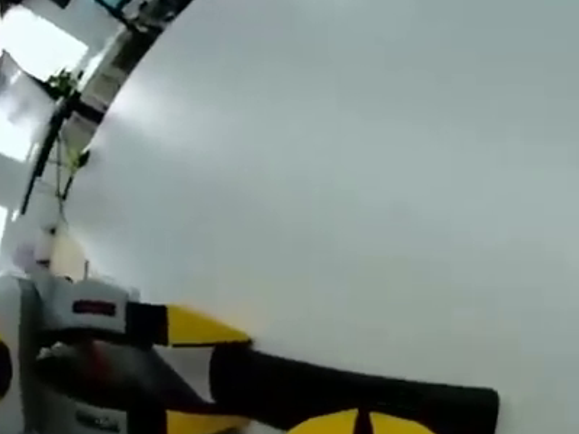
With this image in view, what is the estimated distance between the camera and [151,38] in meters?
1.63

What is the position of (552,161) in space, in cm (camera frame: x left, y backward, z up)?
(-12.6, -11.0, 3.4)

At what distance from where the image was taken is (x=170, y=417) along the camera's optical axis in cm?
12.7

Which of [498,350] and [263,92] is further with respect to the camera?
[263,92]

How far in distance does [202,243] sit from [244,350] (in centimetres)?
9.0

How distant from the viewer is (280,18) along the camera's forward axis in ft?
0.97

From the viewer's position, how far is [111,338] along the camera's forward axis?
0.13 m

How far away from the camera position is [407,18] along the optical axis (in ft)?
0.65

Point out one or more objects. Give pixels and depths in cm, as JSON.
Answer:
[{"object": "remote", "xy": [375, 392], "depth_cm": 10.7}]

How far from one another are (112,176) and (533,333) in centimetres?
47.4

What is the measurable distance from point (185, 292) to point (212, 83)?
21.9 centimetres

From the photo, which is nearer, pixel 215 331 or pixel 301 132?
pixel 215 331

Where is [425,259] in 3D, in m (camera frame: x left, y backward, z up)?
(-0.062, -0.130, -0.019)

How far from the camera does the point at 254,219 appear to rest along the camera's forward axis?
0.20 meters

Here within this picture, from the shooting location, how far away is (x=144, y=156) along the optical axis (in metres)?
0.34

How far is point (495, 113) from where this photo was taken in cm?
13.5

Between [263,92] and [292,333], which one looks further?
[263,92]

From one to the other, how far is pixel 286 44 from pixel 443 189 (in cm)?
21.3
